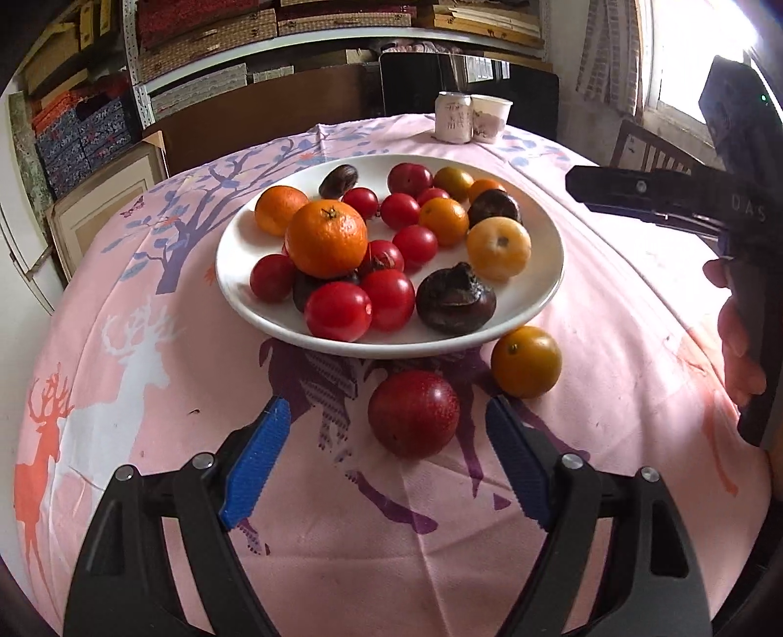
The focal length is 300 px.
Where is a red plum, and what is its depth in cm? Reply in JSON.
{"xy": [414, 413], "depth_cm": 11.3}
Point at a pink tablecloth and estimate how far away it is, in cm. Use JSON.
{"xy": [611, 313], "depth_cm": 18.0}
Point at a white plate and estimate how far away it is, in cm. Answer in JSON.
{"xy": [546, 289], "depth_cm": 15.3}
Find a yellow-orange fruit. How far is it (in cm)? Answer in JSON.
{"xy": [526, 361], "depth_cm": 12.5}
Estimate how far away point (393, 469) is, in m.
0.13
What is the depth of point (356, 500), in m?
0.12
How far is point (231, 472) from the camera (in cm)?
6.7
